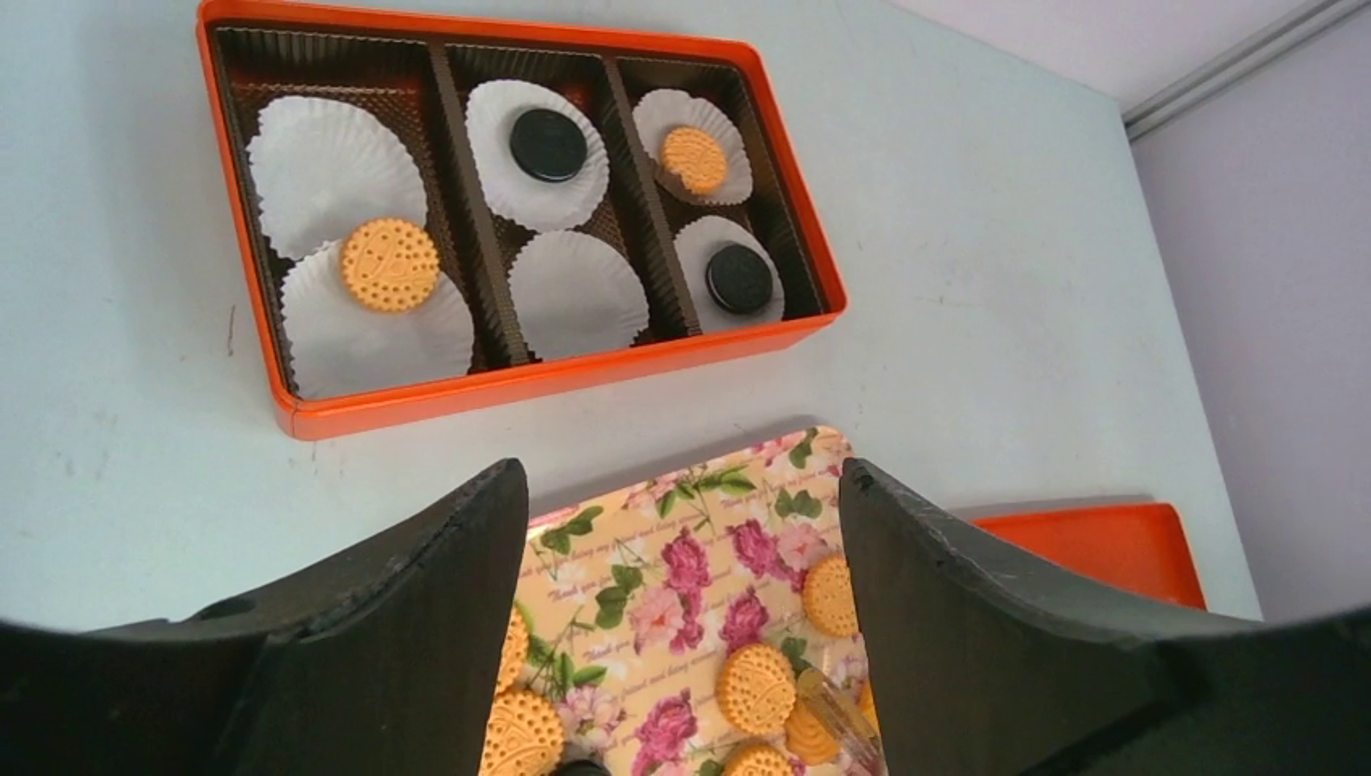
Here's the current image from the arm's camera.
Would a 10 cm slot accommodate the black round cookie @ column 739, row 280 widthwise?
yes

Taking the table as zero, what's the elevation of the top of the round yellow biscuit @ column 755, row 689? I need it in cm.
1.7

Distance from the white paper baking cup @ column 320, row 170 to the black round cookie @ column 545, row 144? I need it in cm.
12.6

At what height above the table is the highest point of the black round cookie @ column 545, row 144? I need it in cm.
1.9

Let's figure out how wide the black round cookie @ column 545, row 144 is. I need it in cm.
4.5

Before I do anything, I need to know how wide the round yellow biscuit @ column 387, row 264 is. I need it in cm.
4.6

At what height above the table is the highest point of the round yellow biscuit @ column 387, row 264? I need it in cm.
3.0

